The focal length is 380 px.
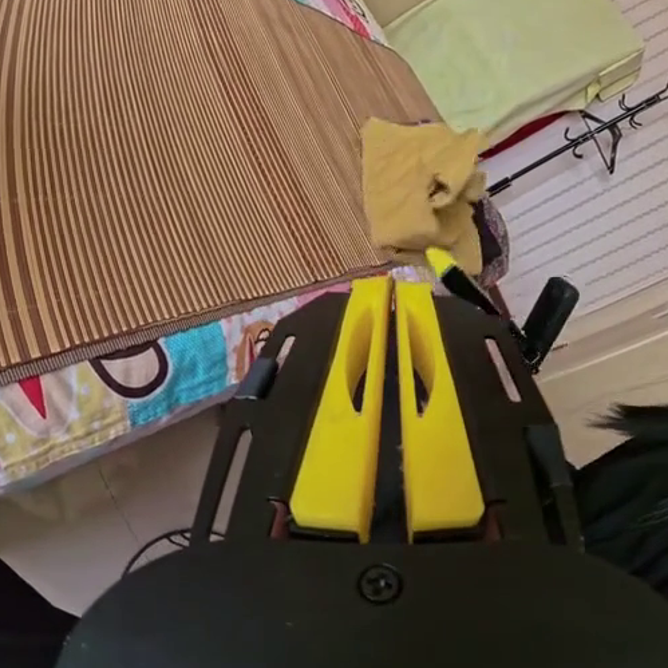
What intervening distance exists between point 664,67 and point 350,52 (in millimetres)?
2291

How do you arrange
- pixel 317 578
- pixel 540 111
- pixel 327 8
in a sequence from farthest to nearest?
pixel 540 111 → pixel 327 8 → pixel 317 578

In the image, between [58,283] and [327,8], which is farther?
[327,8]

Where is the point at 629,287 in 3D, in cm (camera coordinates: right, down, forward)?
(204.0, -28.3, 210.6)

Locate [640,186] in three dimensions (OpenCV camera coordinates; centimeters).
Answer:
(198.7, -93.5, 182.8)

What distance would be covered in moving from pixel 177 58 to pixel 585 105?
242.5 cm

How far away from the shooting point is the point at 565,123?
1900 millimetres

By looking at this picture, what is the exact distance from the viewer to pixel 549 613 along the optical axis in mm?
42

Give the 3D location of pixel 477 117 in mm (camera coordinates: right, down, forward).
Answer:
(823, -1285, 1910)

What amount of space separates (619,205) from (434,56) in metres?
1.578

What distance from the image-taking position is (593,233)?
6.985 feet

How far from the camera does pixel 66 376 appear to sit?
11.28 inches

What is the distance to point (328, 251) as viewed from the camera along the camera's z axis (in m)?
0.587

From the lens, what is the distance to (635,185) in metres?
1.846

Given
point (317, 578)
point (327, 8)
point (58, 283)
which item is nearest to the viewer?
point (317, 578)

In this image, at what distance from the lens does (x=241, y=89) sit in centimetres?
57.6

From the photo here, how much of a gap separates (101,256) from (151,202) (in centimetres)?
9.7

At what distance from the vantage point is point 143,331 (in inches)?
13.64

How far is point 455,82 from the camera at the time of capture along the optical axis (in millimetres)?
1891

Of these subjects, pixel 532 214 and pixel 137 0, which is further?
pixel 532 214

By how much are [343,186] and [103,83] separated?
44.9 centimetres

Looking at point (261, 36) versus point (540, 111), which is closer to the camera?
point (261, 36)

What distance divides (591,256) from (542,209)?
1.581 feet
